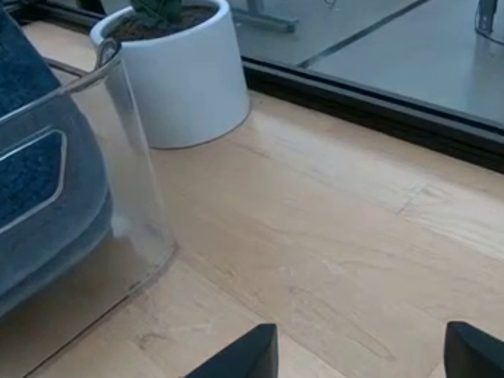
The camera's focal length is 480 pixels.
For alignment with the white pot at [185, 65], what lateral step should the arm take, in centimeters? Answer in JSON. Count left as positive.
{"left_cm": 9.2}
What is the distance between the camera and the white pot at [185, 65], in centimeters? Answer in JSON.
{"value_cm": 30.2}
